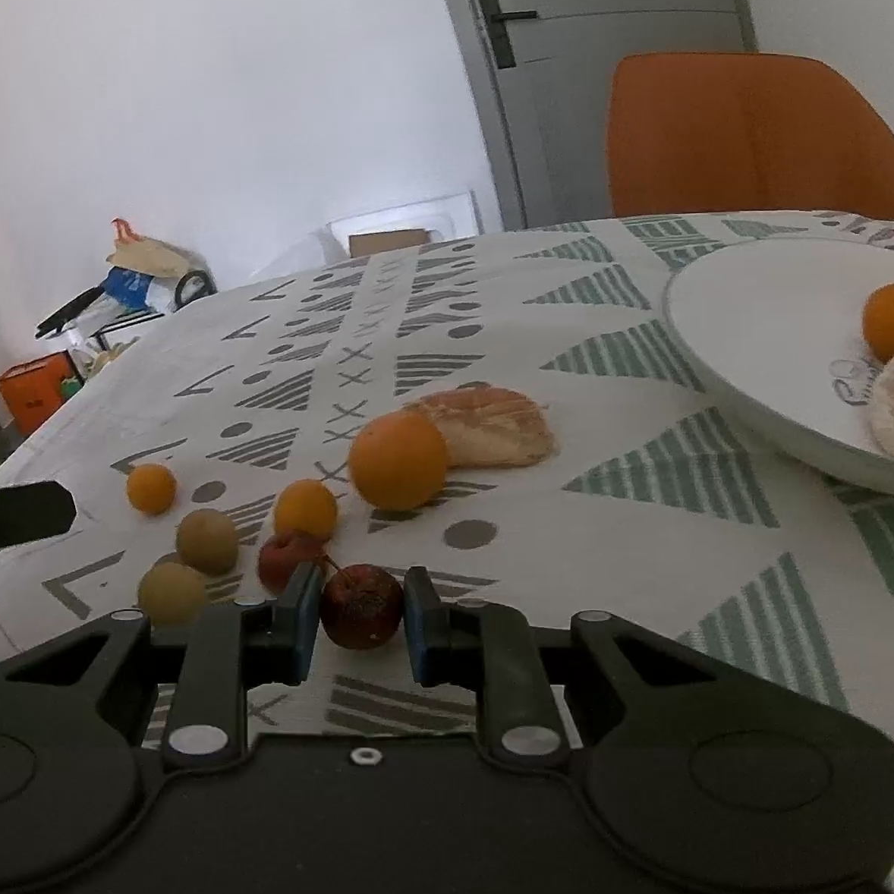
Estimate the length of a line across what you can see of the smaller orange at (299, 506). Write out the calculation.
Physical size: about 2.3 cm
Opposite edges: (277, 502), (337, 513)
Size in the image = sqrt((337 - 277)^2 + (513 - 502)^2) = 61 px
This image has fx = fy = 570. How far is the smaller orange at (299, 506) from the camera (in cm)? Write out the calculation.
Depth = focal length * physical size / size in the image = 570 * 2.3 / 61 = 21.5 cm
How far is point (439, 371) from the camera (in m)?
0.295
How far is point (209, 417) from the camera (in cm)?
32.7
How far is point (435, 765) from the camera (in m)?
0.053
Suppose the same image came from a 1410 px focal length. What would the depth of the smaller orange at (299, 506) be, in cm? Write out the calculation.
Depth = focal length * physical size / size in the image = 1410 * 2.3 / 61 = 53.2 cm
